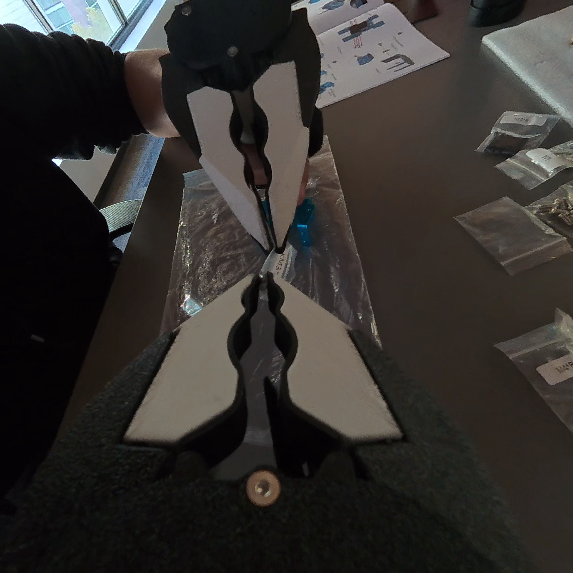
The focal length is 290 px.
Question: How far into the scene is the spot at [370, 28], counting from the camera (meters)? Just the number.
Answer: 0.448

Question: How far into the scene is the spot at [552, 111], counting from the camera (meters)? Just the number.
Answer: 0.274

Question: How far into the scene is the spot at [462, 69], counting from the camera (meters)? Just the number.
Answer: 0.343

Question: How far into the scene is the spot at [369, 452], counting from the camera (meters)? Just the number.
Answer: 0.060

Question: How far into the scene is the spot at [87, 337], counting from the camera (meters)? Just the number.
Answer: 0.350

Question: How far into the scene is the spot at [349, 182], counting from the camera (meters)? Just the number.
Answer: 0.288

